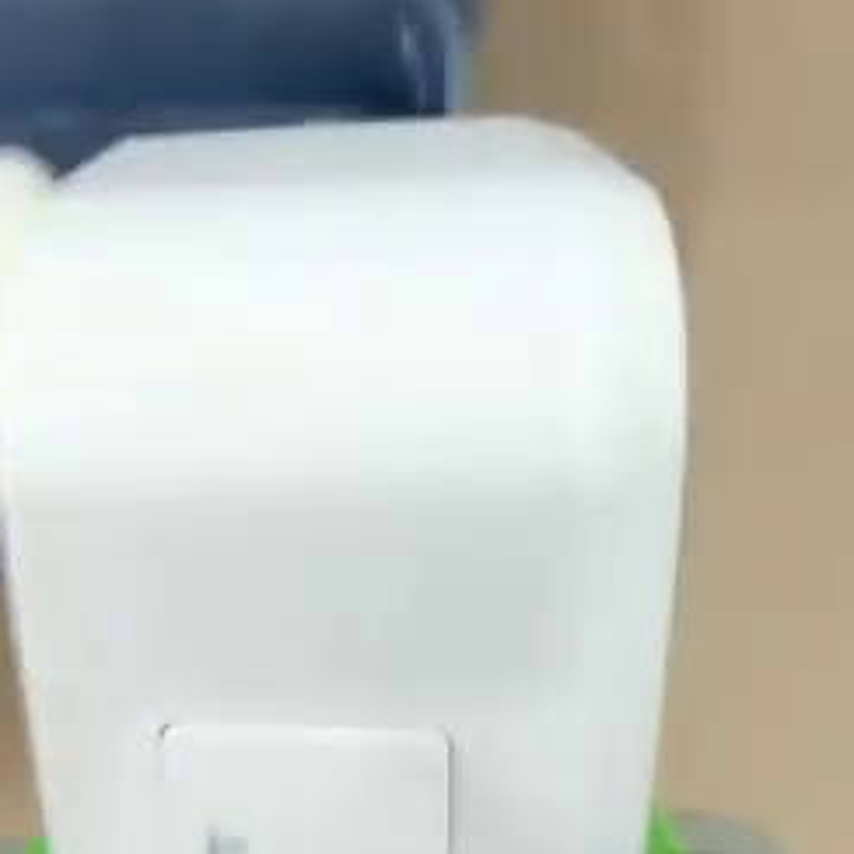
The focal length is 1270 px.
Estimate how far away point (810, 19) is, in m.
0.46
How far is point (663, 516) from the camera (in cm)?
8.4
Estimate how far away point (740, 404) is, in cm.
42.9
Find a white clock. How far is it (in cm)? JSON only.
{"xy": [334, 565], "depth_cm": 8.2}
